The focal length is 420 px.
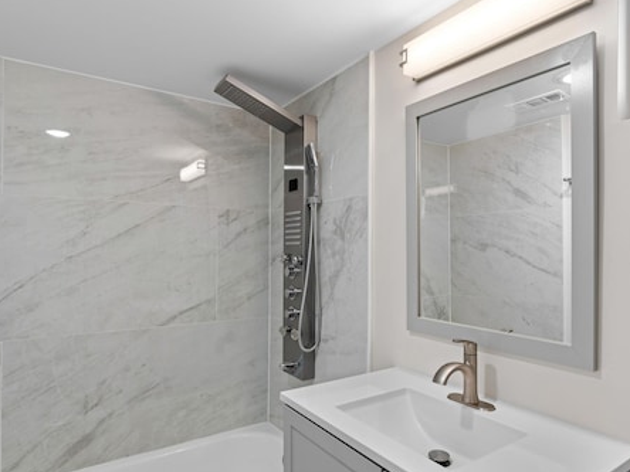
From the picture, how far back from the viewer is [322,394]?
4.40 ft

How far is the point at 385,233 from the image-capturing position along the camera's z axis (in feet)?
5.50

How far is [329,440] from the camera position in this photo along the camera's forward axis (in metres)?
1.11

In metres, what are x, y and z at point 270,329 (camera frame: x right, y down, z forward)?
(-0.26, 0.56, 2.46)

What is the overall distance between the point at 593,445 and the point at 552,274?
1.41ft

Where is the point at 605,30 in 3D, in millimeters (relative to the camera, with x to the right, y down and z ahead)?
(718, -506, 1027)

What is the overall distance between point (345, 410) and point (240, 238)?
4.45ft

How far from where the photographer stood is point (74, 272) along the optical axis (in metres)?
1.98

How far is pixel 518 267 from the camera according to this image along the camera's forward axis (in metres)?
1.21

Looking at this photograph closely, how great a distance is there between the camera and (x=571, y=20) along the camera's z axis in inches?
43.2

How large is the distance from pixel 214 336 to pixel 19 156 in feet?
4.03

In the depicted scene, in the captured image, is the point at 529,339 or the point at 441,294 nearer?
the point at 529,339

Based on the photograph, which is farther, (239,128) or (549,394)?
(239,128)

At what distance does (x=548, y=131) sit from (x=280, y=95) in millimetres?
1498

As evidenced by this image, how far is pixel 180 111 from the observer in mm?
2270

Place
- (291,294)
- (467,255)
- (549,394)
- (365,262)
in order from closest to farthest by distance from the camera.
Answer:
(549,394) < (467,255) < (365,262) < (291,294)

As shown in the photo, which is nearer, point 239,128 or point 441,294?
point 441,294

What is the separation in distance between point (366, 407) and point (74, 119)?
71.4 inches

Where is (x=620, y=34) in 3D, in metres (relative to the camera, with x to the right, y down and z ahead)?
(0.74, -0.49, 1.00)

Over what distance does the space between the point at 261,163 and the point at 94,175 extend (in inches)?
34.2

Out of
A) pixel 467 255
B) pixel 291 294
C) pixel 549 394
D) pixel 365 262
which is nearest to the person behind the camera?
pixel 549 394

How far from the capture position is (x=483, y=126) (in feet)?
4.33

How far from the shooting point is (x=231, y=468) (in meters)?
2.22
